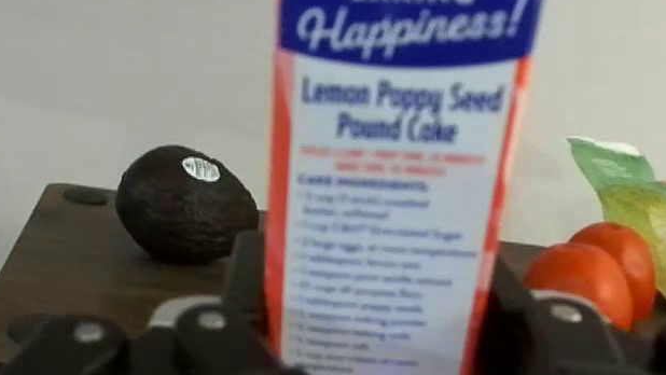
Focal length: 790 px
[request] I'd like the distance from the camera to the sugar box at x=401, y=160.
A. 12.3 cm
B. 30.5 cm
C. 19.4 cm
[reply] A.
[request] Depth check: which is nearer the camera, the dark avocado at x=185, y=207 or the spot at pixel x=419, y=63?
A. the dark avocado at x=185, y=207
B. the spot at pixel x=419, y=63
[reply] B.
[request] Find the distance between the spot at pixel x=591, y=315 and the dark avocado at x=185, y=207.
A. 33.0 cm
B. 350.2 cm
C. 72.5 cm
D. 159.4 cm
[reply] A.
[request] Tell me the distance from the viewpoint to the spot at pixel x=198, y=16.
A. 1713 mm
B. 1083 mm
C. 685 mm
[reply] C.
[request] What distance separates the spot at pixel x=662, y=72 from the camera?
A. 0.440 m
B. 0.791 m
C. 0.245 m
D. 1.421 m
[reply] B.
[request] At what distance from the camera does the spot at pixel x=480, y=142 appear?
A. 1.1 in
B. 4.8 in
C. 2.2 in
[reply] B.
